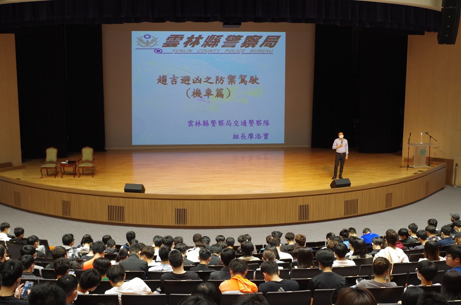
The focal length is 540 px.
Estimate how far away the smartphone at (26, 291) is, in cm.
508.1
